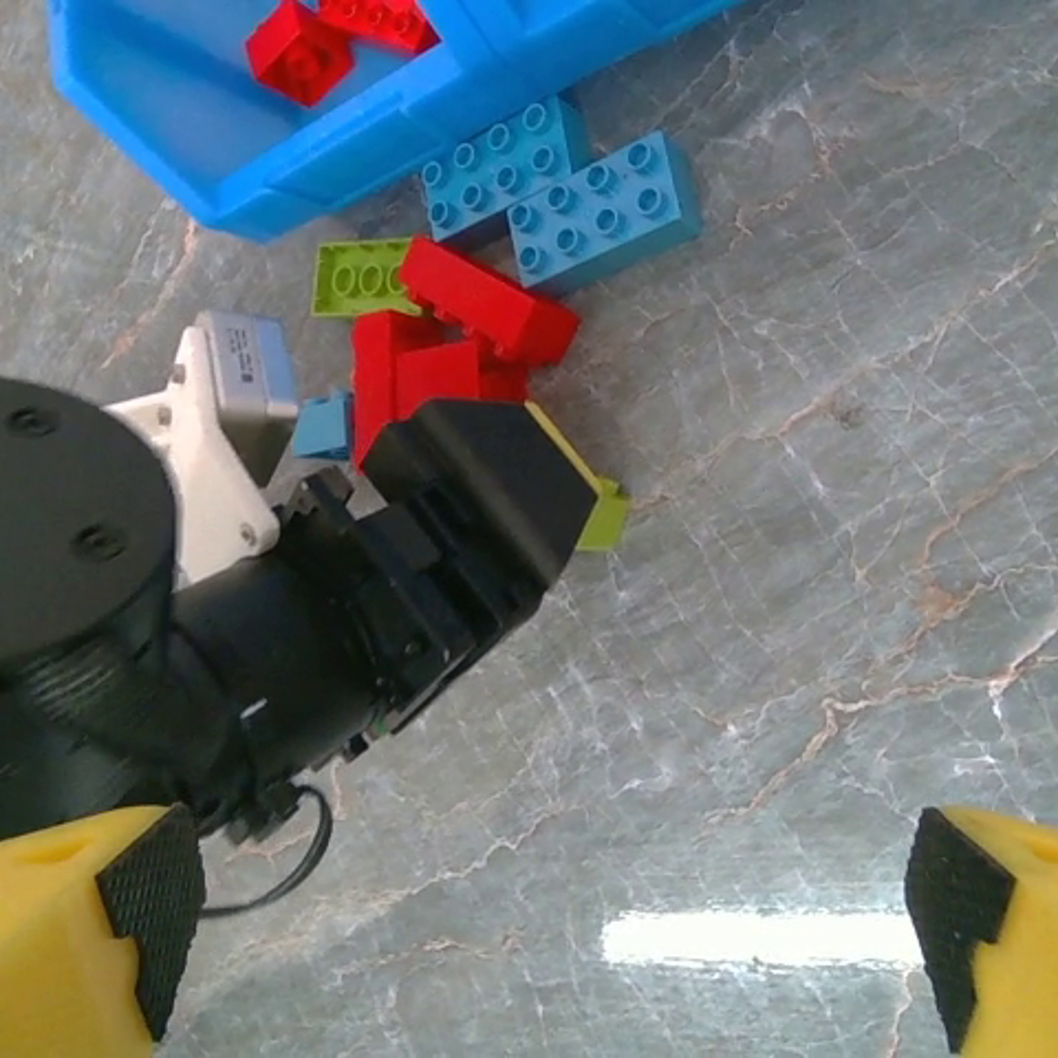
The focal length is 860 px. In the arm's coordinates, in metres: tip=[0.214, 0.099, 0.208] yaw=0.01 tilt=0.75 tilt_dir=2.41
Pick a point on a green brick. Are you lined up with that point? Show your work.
Green brick: at (355, 274)
Going straight down, the gripper lands at: (924, 650)
Error right in the picture ~ -0.219 m
Error up in the picture ~ 0.146 m
Picture right, in the arm's axes = (cos(yaw), sin(yaw)) = (cos(0.01), sin(0.01)) = (1.000, 0.010)
Picture up, in the arm's axes = (-sin(yaw), cos(yaw)) = (-0.010, 1.000)
Move = error right * picture right + error up * picture up = -0.219 * (1.000, 0.010) + 0.146 * (-0.010, 1.000) = (-0.220, 0.144) m
Goal = tip + move = (0.214, 0.099) + (-0.220, 0.144) = (-0.006, 0.243) m
Distance to move = sqrt((-0.220)**2 + 0.144**2) = 0.263 m
Lined up (within 0.02 m)? 0.263 >= 0.02, so no
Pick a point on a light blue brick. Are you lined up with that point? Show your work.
Light blue brick: at (631, 208)
Going straight down, the gripper lands at: (924, 650)
Error right in the picture ~ -0.086 m
Error up in the picture ~ 0.144 m
Picture right, in the arm's axes = (cos(yaw), sin(yaw)) = (cos(0.01), sin(0.01)) = (1.000, 0.010)
Picture up, in the arm's axes = (-sin(yaw), cos(yaw)) = (-0.010, 1.000)
Move = error right * picture right + error up * picture up = -0.086 * (1.000, 0.010) + 0.144 * (-0.010, 1.000) = (-0.087, 0.143) m
Goal = tip + move = (0.214, 0.099) + (-0.087, 0.143) = (0.127, 0.242) m
Distance to move = sqrt((-0.087)**2 + 0.143**2) = 0.167 m
Lined up (within 0.02 m)? 0.167 >= 0.02, so no
